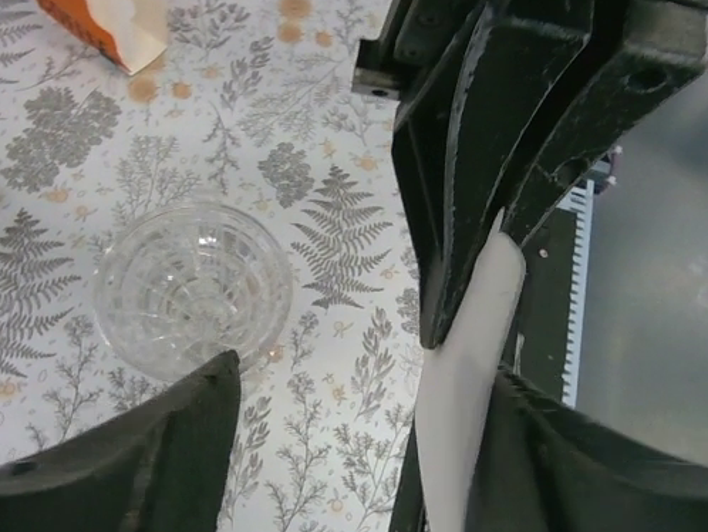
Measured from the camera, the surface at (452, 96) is 16.5 cm away.
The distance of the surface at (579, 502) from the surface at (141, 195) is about 54.1 cm.
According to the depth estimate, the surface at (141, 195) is 54.2 cm from the camera.
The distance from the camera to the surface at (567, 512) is 6.9 cm.
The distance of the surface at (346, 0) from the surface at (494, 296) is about 60.9 cm.
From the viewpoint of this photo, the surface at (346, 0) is 67.5 cm away.
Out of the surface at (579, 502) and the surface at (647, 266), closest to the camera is the surface at (579, 502).
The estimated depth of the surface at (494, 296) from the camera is 16.1 cm.
